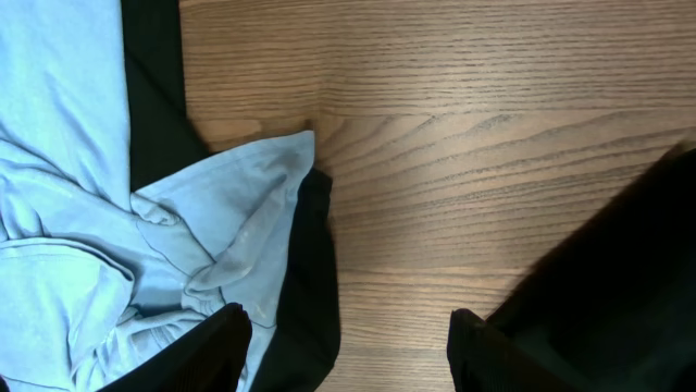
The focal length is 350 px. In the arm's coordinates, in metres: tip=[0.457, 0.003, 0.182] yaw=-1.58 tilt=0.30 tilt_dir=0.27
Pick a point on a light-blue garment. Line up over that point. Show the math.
Light-blue garment: pixel (124, 261)
Going straight down, the gripper lands at: (368, 201)
Error right in the image ≈ -0.197 m
Error up in the image ≈ -0.053 m
Image right, in the arm's axes = (cos(yaw), sin(yaw)) = (cos(-1.58), sin(-1.58)) = (-0.009, -1.000)
Image up, in the arm's axes = (-sin(yaw), cos(yaw)) = (1.000, -0.009)
Move = error right × image right + error up × image up = -0.197 × (-0.009, -1.000) + (-0.053) × (1.000, -0.009) = (-0.051, 0.197) m
Goal = tip + move = (0.457, 0.003) + (-0.051, 0.197) = (0.406, 0.200) m
Length of the move = √((-0.051)² + 0.197²) = 0.203 m
Lined up to begin with (within 0.02 m)? 0.203 ≥ 0.02, so no
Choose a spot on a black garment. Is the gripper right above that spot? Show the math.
Black garment: pixel (168, 147)
Going straight down, the gripper lands at: (368, 201)
Error right in the image ≈ -0.151 m
Error up in the image ≈ 0.040 m
Image right, in the arm's axes = (cos(yaw), sin(yaw)) = (cos(-1.58), sin(-1.58)) = (-0.009, -1.000)
Image up, in the arm's axes = (-sin(yaw), cos(yaw)) = (1.000, -0.009)
Move = error right × image right + error up × image up = -0.151 × (-0.009, -1.000) + 0.040 × (1.000, -0.009) = (0.041, 0.151) m
Goal = tip + move = (0.457, 0.003) + (0.041, 0.151) = (0.498, 0.154) m
Length of the move = √(0.041² + 0.151²) = 0.156 m
Lined up (within 0.02 m)? 0.156 ≥ 0.02, so no
